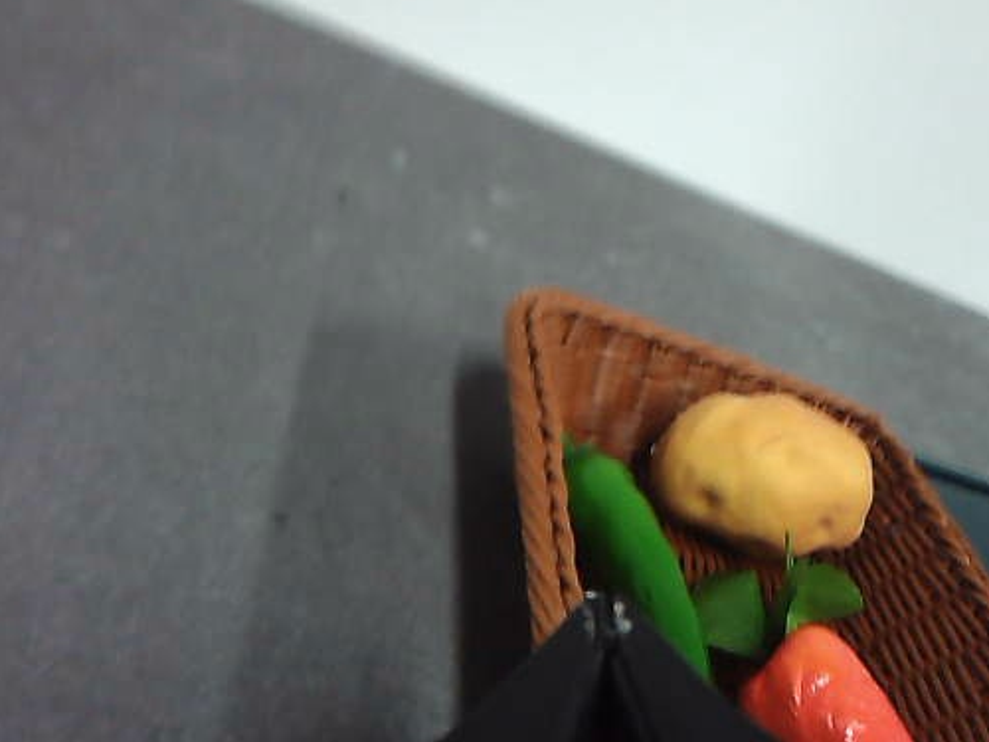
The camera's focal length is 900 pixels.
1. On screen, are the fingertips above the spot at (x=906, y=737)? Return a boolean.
True
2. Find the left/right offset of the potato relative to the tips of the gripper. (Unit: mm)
Right 56 millimeters
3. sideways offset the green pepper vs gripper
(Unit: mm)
Right 5 millimeters
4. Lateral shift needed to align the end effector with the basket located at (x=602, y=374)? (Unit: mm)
Left 2 millimeters
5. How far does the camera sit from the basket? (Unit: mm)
377 millimeters
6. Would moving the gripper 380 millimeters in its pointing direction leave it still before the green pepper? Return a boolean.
False
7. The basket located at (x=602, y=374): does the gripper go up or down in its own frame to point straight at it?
Down
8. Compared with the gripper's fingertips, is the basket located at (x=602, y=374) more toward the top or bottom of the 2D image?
Top
